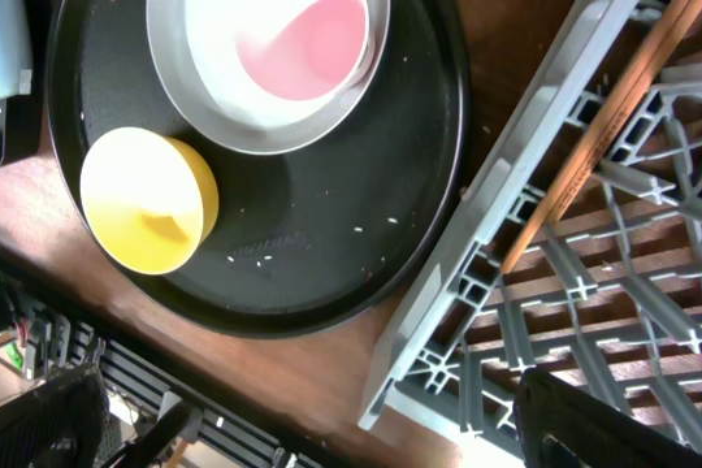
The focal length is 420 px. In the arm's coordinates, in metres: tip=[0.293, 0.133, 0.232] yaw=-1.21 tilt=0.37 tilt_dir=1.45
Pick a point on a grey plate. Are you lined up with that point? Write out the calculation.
Grey plate: pixel (248, 141)
Spot straight below the gripper: (410, 200)
Error right in the image ≈ -0.127 m
Error up in the image ≈ 0.041 m
Image right, in the arm's axes = (cos(yaw), sin(yaw)) = (cos(-1.21), sin(-1.21)) = (0.353, -0.936)
Image up, in the arm's axes = (-sin(yaw), cos(yaw)) = (0.936, 0.353)
Move = error right · image right + error up · image up = -0.127 · (0.353, -0.936) + 0.041 · (0.936, 0.353) = (-0.006, 0.133) m
New position = tip + move = (0.293, 0.133) + (-0.006, 0.133) = (0.287, 0.266) m
Length of the move = √((-0.006)² + 0.133²) = 0.133 m
Lined up (within 0.02 m)? 0.133 ≥ 0.02, so no
